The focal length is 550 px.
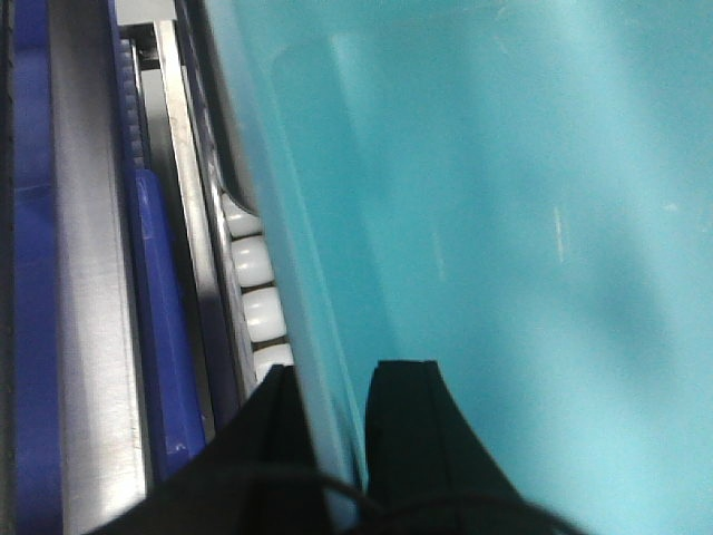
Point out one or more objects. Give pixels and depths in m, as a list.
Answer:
- light-blue bin (514,223): 0.196 m

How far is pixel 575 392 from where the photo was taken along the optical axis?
19.1 centimetres

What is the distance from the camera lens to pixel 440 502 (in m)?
0.070

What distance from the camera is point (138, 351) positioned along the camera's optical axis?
0.274 metres

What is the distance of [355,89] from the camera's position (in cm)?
19.9

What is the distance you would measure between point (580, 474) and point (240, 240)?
0.238 metres

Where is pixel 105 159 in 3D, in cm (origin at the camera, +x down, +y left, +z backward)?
(-4.7, 13.5, -31.5)

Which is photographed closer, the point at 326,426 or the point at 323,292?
the point at 326,426

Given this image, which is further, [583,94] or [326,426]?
[583,94]

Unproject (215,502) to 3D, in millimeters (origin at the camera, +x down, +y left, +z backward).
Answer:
(32, 16, -68)

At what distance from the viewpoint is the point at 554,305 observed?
0.641 feet

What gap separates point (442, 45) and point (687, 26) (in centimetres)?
8.5

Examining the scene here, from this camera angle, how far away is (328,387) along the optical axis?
0.088m

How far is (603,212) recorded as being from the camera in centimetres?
19.8

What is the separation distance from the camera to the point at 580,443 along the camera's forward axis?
187 mm

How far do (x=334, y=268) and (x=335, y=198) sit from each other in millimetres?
25

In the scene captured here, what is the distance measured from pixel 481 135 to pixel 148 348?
0.644 ft
